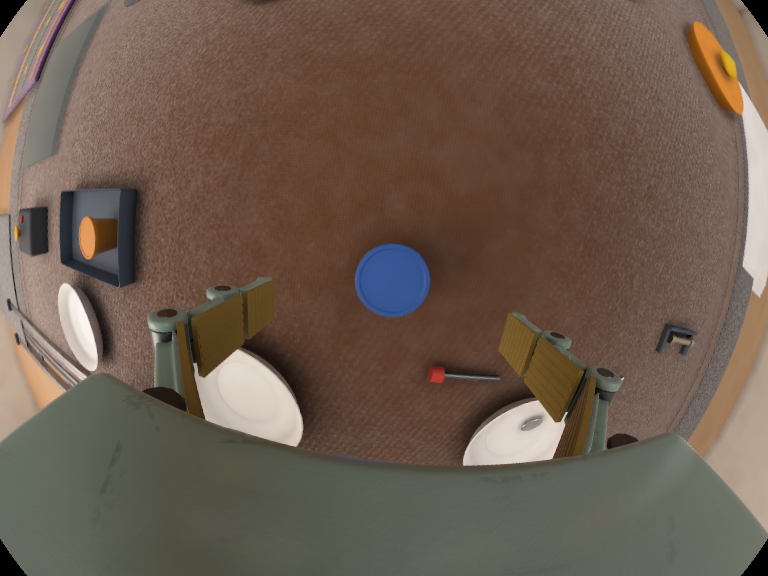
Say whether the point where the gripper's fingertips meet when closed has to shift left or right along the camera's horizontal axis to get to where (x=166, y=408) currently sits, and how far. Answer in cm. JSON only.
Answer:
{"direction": "left", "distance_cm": 3.6}

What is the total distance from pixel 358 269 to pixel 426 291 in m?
0.084

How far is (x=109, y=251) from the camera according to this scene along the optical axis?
408 millimetres

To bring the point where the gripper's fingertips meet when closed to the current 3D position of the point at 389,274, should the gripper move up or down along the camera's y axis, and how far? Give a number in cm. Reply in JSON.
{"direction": "up", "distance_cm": 3.7}

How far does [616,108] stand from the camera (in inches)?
12.01

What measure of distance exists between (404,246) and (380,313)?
0.085m

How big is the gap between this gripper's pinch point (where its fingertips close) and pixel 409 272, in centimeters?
13.0

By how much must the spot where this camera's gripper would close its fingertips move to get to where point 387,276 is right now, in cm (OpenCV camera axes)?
(-0.1, -3.4, 12.4)

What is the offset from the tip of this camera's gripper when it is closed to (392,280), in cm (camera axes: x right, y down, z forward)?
(0.5, -3.0, 12.5)

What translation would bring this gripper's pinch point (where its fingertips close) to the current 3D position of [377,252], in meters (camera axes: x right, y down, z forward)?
(-0.012, -0.062, 0.116)

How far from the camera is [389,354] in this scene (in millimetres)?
433

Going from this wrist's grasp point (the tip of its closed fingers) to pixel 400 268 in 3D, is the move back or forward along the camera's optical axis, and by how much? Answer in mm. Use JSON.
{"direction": "forward", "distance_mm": 121}

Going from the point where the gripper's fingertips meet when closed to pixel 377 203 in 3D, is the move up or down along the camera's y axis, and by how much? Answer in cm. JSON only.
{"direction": "up", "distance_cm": 14.0}

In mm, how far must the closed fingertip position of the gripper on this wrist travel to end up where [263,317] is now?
91

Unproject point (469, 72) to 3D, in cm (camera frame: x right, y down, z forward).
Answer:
(13.1, -32.9, 31.8)

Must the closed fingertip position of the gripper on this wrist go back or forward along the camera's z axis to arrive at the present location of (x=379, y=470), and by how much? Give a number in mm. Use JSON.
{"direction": "back", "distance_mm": 172}

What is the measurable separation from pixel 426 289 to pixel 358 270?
0.271 feet

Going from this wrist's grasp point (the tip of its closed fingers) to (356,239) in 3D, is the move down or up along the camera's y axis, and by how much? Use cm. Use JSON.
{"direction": "up", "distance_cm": 9.0}

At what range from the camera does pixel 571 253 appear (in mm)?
380

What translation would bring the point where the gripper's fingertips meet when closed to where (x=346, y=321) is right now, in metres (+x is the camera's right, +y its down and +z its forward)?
(-0.063, 0.031, 0.223)
